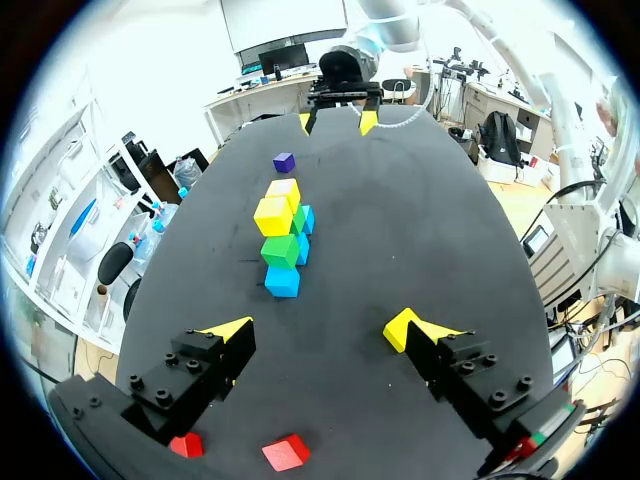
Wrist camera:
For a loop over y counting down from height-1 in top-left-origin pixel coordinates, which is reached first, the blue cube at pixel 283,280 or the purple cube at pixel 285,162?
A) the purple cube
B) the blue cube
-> B
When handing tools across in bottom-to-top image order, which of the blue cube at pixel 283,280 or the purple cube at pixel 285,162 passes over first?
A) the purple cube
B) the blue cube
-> B
